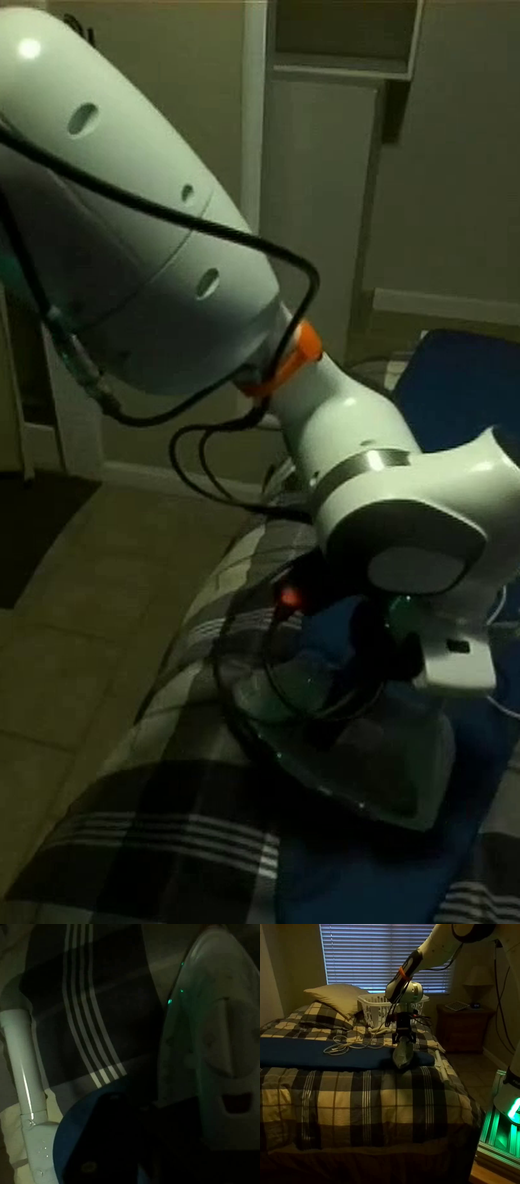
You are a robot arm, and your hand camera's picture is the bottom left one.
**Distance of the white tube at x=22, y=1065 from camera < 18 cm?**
no

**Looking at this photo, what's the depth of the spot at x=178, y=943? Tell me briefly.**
Estimated at 24.4 cm.

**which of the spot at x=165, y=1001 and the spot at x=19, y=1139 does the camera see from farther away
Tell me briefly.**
The more distant is the spot at x=19, y=1139.

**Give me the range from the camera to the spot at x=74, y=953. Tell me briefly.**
Somewhere near 30.1 cm.

